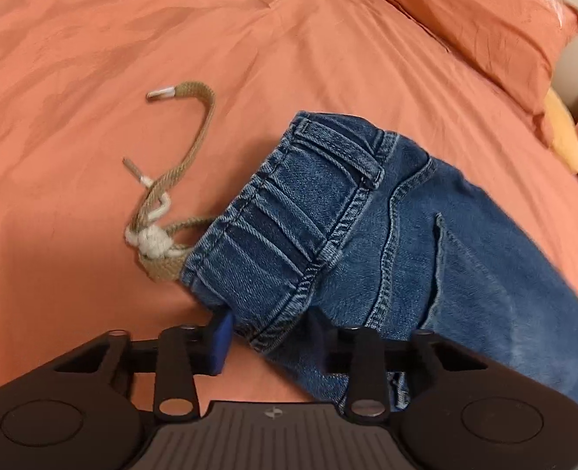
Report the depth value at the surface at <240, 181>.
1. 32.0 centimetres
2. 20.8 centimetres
2. 20.8 centimetres
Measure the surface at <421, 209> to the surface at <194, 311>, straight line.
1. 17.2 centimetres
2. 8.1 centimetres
1. 17.2 centimetres
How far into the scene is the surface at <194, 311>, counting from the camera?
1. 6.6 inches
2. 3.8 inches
1. 6.6 inches
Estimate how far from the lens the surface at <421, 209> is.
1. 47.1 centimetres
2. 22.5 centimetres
2. 22.5 centimetres
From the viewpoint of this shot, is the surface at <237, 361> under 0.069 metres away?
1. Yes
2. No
2. No
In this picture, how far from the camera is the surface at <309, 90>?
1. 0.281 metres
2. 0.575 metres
1. 0.281 metres
